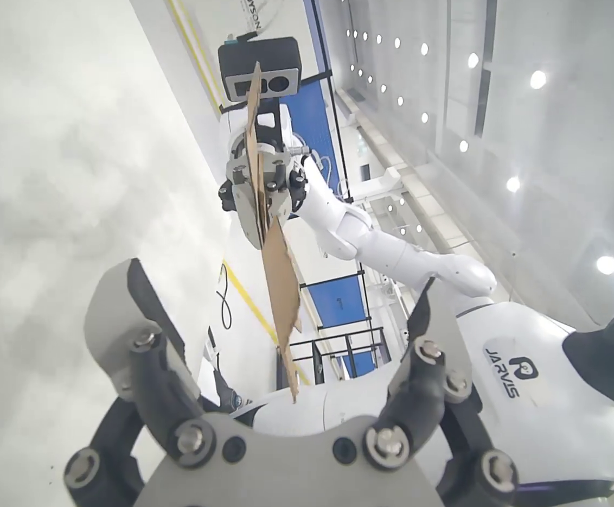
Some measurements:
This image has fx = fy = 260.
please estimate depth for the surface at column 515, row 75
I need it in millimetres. I'd say 3492 mm.
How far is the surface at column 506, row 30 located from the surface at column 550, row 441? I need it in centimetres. Around 500.4 cm.
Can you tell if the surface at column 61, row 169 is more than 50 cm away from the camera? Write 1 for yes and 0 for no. 0
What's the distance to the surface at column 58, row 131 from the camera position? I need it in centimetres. The camera is 24.8 cm from the surface at column 58, row 131.
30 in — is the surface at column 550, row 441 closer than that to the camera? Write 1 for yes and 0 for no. 1
